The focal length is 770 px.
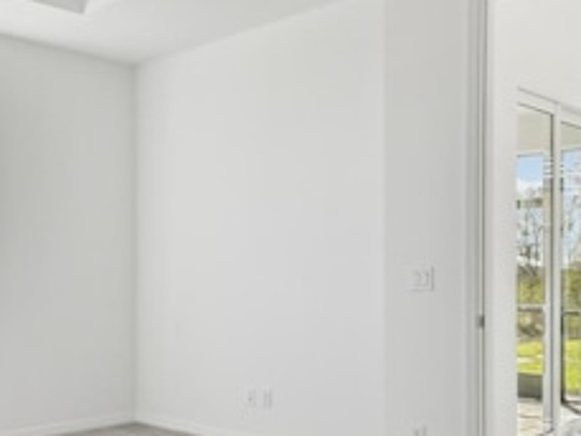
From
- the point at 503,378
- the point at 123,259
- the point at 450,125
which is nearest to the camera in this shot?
the point at 450,125

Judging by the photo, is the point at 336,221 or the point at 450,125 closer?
the point at 450,125

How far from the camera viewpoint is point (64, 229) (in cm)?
543

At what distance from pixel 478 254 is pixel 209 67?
253 cm

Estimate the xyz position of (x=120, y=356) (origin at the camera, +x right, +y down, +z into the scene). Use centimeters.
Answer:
(-131, 107, 579)

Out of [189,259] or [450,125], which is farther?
[189,259]

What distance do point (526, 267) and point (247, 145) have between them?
2.02 m

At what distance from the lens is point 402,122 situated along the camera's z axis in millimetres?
4222

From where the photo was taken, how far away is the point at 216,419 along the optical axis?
5.39 metres

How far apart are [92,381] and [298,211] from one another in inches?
78.4

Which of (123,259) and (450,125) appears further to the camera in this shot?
(123,259)

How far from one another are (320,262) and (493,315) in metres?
1.14

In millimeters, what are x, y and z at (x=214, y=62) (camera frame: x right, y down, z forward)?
(-565, -1102, 5578)

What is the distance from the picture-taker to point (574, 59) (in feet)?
19.5

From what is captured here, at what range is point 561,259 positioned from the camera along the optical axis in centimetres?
602

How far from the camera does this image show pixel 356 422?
474 cm

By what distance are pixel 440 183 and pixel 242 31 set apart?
199 centimetres

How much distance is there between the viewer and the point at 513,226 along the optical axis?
16.2 ft

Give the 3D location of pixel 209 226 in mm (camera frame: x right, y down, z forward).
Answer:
(-596, 63, 5553)

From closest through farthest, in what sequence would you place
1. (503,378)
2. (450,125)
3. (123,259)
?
(450,125), (503,378), (123,259)

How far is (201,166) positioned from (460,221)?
2204mm

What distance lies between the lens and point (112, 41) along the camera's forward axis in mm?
5356

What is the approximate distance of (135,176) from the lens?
19.7 ft
